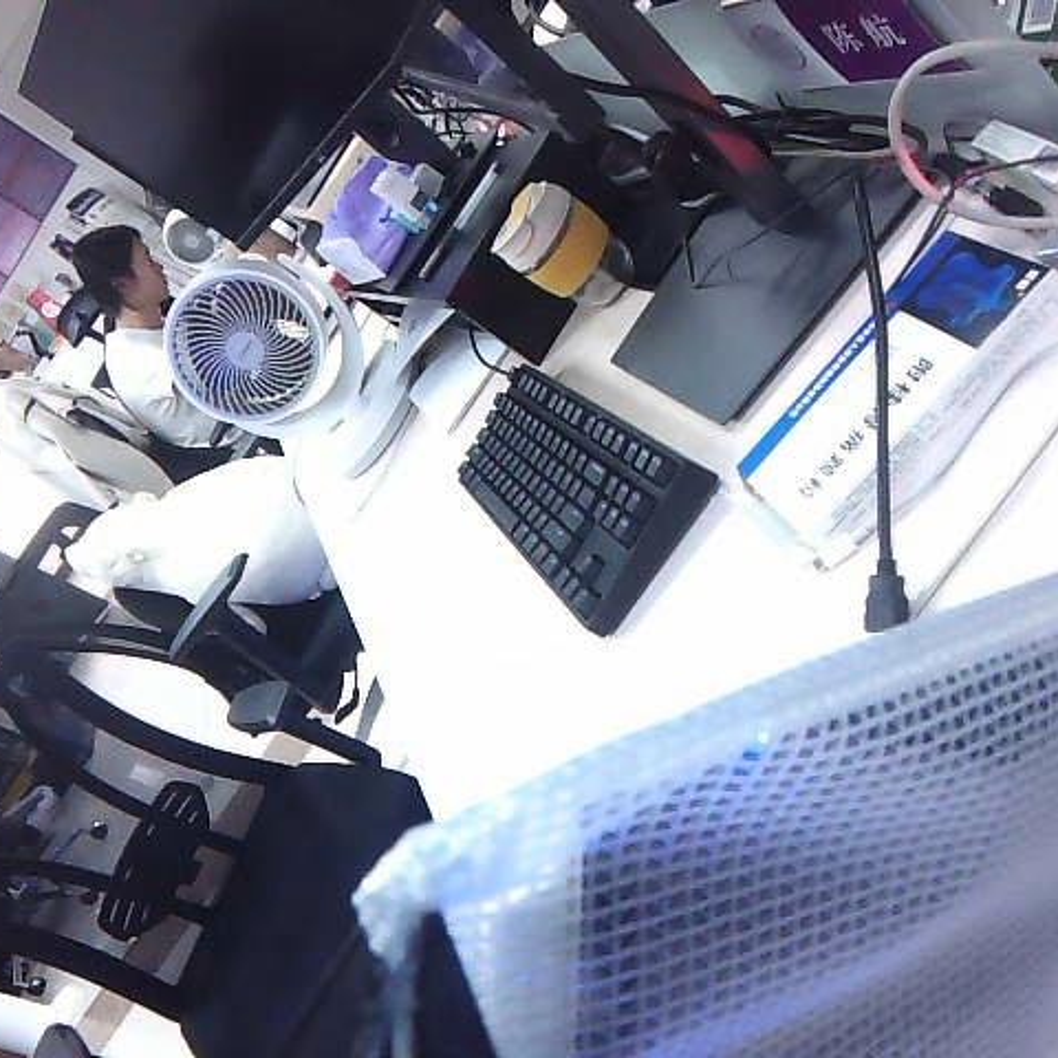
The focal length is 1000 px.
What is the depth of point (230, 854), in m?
1.847
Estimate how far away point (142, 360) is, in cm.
287.4
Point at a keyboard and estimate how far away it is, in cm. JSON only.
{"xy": [596, 501], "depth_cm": 73.7}
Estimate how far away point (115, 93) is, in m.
1.096
